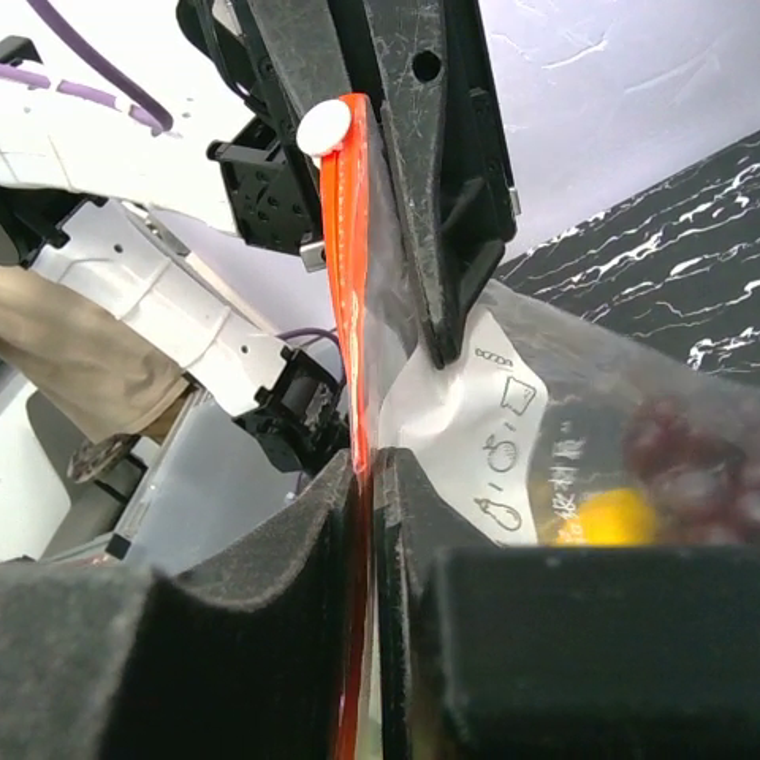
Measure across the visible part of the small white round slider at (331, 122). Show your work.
Actual size ≈ 1.7 cm
Endpoints: (302, 151), (348, 106)
Size in pixels = √((348 - 302)² + (151 - 106)²) = 64 px
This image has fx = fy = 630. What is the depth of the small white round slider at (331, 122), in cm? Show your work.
Depth = focal length · actual size / size in pixels = 630 · 1.7 / 64 = 16.7 cm
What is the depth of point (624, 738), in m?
0.029
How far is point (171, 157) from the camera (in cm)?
33.2
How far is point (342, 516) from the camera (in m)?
0.104
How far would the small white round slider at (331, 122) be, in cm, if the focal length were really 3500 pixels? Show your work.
Depth = focal length · actual size / size in pixels = 3500 · 1.7 / 64 = 93.0 cm
